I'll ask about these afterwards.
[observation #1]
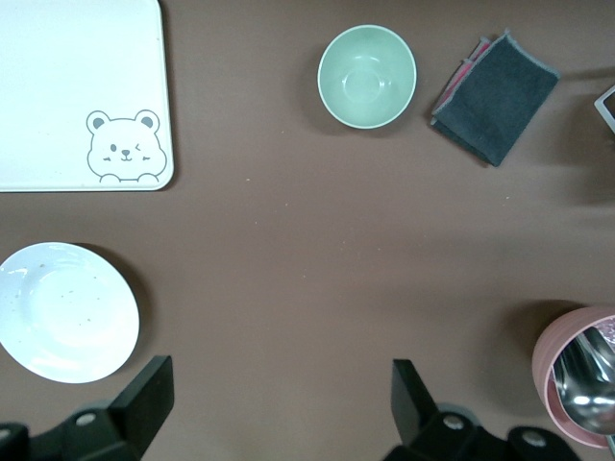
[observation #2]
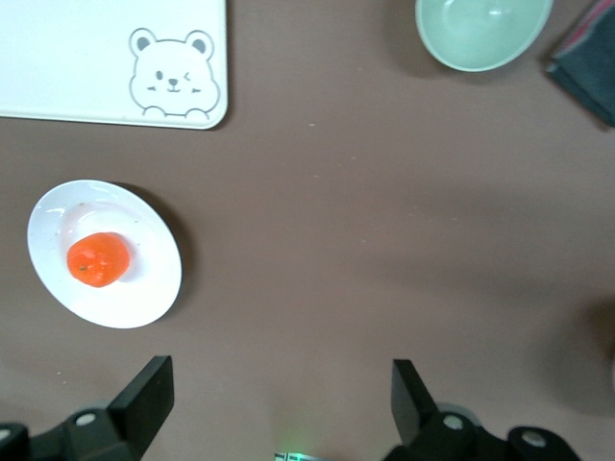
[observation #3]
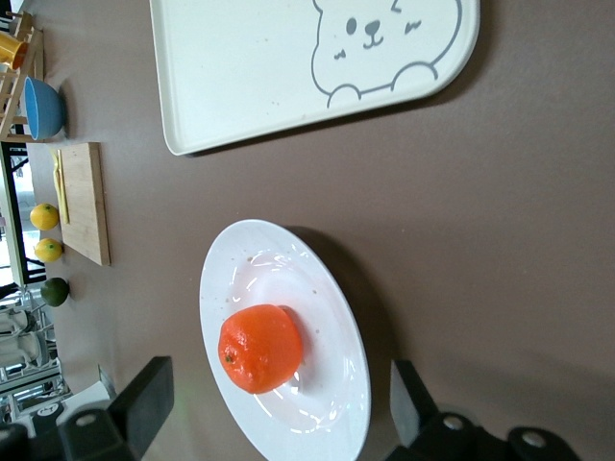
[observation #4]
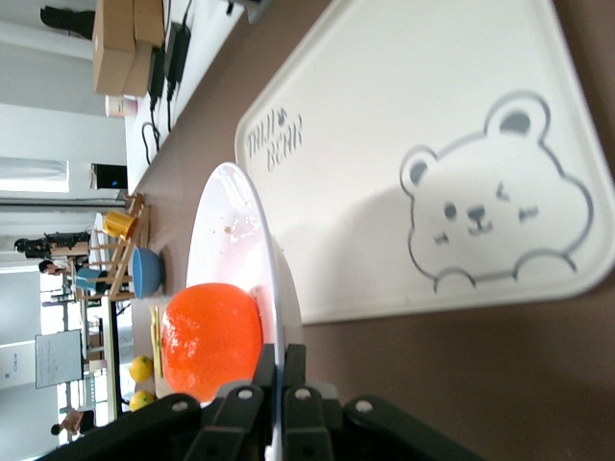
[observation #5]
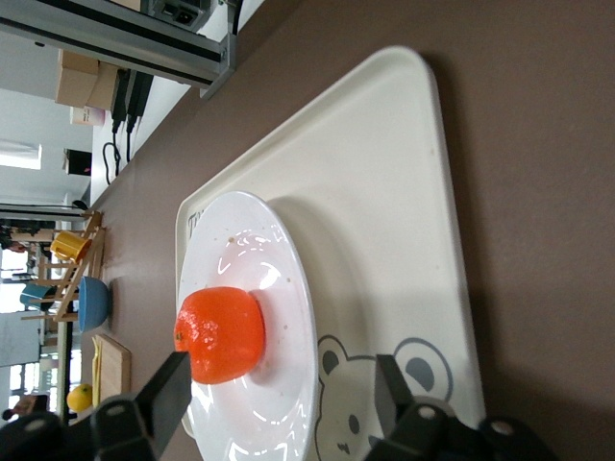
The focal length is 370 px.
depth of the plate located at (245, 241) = 25.9 centimeters
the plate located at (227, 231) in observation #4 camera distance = 26.2 centimeters
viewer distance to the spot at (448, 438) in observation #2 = 9.9 centimeters
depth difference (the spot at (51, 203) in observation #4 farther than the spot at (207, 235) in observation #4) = 98.3 centimeters
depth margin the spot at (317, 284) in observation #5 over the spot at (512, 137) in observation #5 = 9.9 centimeters
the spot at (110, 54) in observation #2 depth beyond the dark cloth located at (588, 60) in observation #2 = 7.2 centimeters
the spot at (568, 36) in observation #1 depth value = 48.4 centimeters
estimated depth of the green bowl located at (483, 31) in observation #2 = 39.1 centimeters
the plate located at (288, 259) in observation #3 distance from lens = 31.8 centimeters
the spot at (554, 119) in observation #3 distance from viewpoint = 18.0 centimeters
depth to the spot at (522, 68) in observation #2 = 40.8 centimeters
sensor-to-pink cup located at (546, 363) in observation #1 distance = 49.1 centimeters
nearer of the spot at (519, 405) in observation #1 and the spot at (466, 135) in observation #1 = the spot at (466, 135) in observation #1
